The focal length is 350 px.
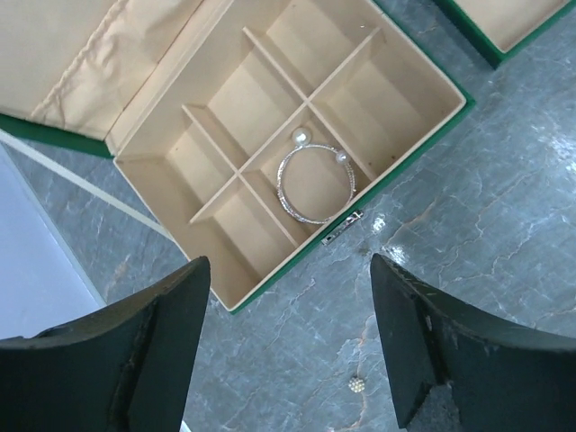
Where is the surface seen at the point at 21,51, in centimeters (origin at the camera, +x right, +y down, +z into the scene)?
(-17.3, -10.5, 22.2)

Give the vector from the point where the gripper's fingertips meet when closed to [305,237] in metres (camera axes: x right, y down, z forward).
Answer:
(0.012, -0.002, 0.151)

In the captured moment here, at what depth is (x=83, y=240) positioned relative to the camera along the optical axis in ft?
1.343

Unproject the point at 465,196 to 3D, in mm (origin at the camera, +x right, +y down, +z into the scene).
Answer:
(131, -16, 266)

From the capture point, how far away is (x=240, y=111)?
0.316 meters

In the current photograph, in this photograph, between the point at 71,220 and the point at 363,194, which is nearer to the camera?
the point at 363,194

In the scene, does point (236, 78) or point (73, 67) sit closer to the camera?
point (73, 67)

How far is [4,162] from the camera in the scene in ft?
1.490

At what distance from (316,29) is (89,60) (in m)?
0.172

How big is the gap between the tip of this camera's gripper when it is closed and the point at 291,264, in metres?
0.113

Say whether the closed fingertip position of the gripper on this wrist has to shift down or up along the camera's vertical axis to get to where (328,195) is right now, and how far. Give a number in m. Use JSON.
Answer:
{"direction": "up", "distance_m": 0.037}

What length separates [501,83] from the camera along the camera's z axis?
24.9 cm

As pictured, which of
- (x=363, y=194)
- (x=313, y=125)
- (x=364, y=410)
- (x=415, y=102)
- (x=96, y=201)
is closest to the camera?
(x=363, y=194)

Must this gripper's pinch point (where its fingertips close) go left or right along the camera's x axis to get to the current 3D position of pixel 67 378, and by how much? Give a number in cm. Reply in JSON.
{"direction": "left", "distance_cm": 3.5}

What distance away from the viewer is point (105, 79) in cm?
26.0

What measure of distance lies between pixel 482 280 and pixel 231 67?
0.270 meters

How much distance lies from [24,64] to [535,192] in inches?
14.16

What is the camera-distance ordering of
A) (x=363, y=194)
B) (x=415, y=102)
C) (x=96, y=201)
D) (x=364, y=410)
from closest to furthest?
(x=363, y=194) → (x=415, y=102) → (x=364, y=410) → (x=96, y=201)

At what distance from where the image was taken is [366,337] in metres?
0.306

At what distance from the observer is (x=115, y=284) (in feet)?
1.312

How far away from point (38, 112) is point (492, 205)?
0.342 metres

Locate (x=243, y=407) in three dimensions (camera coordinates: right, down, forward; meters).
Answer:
(-0.051, 0.195, 0.359)

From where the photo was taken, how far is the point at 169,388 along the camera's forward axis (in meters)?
0.101

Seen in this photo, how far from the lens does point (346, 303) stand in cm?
30.9

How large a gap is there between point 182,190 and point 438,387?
30.6 centimetres

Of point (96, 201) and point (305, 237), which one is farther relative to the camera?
point (96, 201)

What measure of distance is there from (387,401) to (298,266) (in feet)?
0.463
